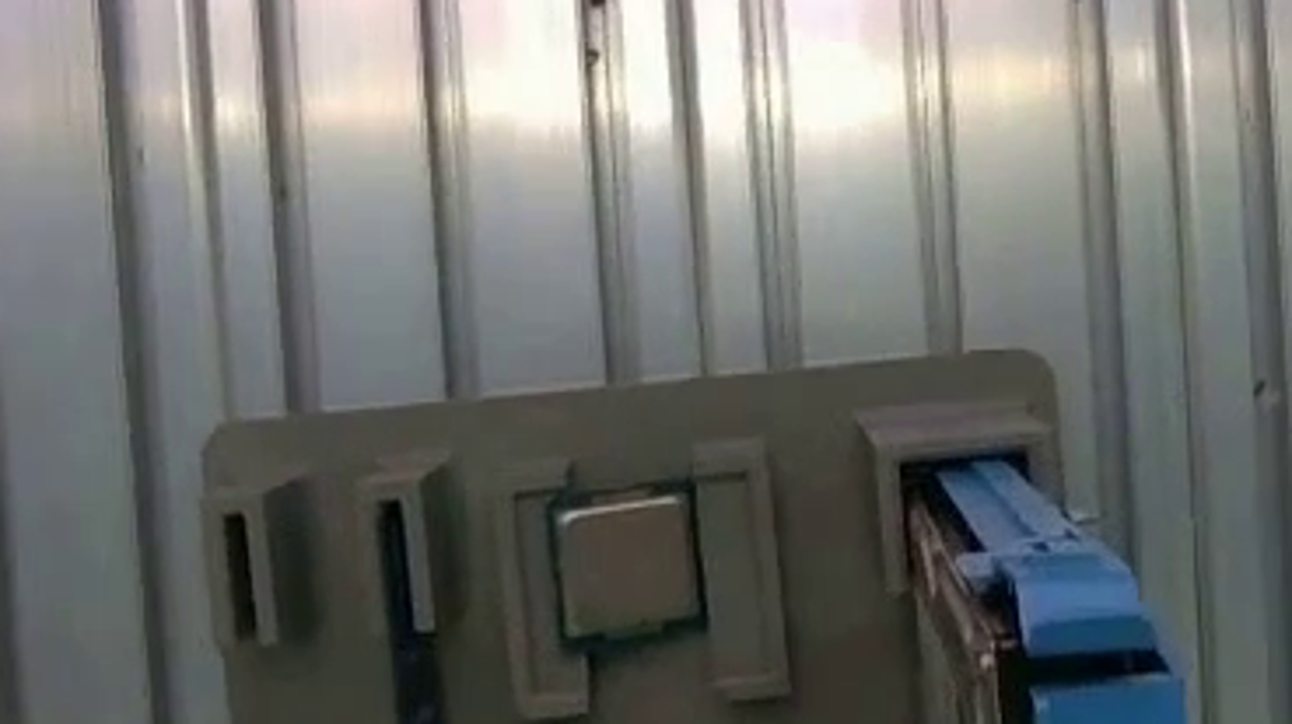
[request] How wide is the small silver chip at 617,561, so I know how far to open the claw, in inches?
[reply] 1.3
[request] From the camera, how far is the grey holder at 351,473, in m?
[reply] 0.335
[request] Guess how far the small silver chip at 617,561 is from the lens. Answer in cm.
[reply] 32.5
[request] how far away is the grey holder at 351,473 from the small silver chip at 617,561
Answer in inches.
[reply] 2.7
